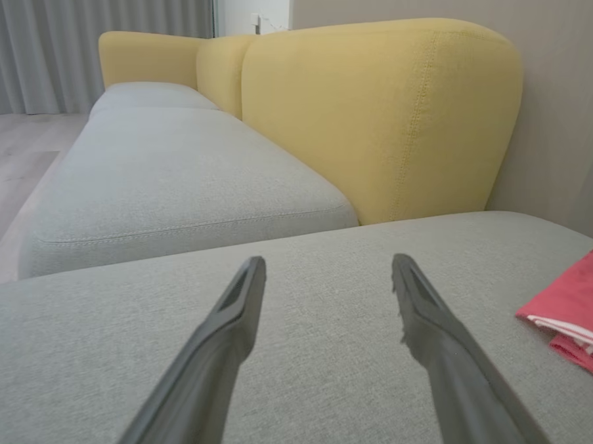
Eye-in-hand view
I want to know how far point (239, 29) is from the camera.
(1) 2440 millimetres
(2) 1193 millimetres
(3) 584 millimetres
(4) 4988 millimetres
1
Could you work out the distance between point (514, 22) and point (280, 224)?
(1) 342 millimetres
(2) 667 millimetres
2
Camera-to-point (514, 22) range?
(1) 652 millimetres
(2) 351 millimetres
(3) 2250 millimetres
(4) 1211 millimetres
1
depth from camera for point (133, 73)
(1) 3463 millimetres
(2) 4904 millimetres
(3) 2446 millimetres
3
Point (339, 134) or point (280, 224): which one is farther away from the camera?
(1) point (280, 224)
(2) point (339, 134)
2
